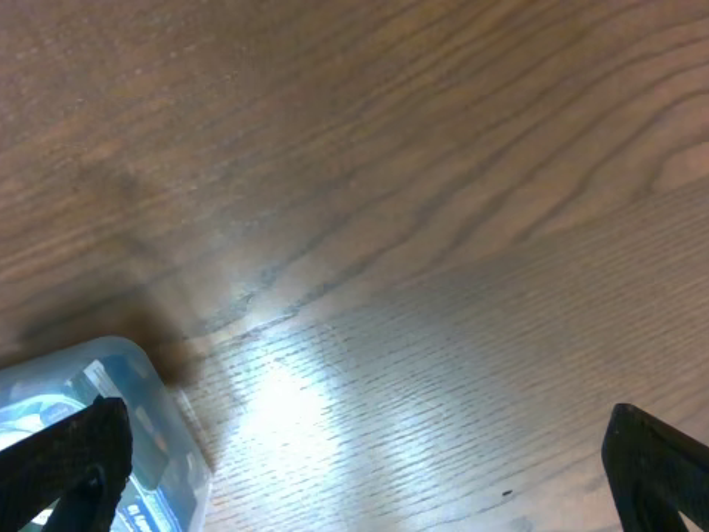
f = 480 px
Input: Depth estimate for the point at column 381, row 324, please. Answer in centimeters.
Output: 25.9 cm
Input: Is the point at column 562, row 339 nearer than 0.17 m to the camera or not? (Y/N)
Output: N
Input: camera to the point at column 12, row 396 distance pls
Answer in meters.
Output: 0.216 m
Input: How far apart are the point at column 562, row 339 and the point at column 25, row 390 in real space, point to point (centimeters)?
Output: 26.9 cm
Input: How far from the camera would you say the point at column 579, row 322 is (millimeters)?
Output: 265 mm
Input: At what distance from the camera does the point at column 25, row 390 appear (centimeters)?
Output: 21.6 cm
